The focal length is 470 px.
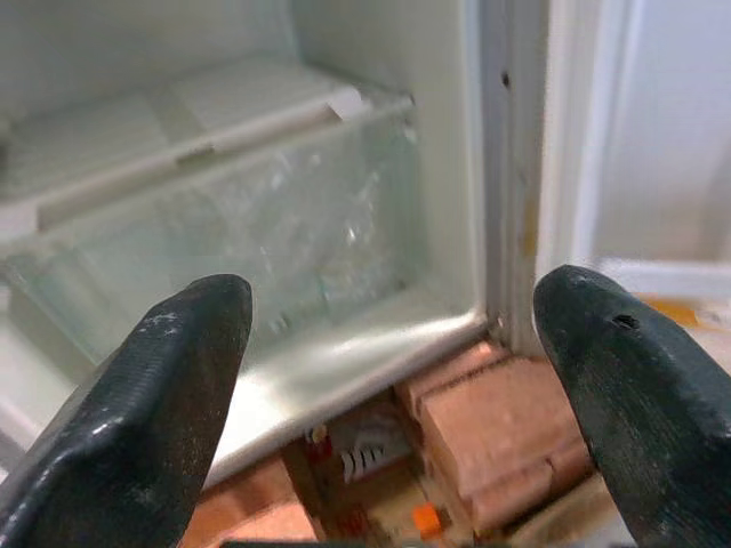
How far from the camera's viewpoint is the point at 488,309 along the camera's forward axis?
1.669 feet

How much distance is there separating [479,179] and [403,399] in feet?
0.922

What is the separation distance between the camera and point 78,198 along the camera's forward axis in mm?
350

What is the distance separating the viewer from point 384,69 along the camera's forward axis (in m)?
0.451

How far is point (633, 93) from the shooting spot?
0.992 feet

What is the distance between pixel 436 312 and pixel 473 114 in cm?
23.0

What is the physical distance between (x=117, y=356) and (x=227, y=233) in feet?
1.225

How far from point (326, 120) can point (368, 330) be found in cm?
23.1

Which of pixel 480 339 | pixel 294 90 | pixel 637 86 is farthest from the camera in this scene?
pixel 480 339

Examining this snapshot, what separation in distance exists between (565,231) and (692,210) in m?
0.108

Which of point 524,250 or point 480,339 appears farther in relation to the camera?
point 480,339

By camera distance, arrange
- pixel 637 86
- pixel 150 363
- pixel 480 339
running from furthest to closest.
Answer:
pixel 480 339, pixel 637 86, pixel 150 363

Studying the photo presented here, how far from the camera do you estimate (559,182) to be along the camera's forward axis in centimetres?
31.1

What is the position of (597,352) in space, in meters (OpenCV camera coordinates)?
(0.038, 0.013, 0.077)

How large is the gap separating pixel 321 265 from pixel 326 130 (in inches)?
5.66

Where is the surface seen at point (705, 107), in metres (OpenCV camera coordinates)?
(0.218, -0.107, 0.301)

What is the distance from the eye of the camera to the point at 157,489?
62 mm

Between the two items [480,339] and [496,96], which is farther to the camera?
[480,339]

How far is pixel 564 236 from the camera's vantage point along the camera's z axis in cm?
32.3

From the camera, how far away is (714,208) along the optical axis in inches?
13.40

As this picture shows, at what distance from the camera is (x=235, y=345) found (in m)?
0.091

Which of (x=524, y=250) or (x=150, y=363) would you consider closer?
(x=150, y=363)

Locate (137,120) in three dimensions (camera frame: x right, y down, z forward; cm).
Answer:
(-22.0, -14.6, 44.5)
